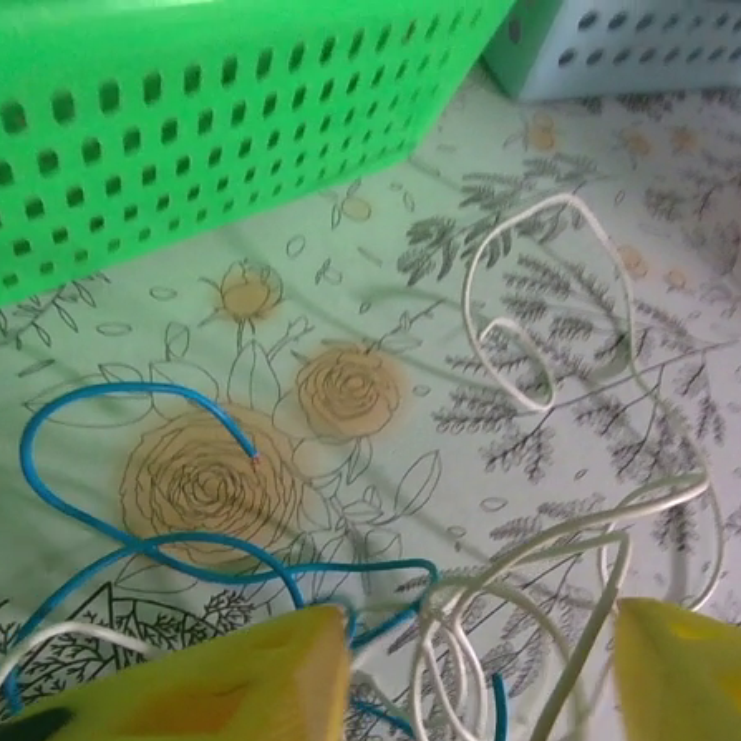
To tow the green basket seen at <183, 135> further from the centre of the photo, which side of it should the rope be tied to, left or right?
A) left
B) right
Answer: A)
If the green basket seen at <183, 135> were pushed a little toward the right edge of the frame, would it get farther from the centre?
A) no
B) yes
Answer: A)
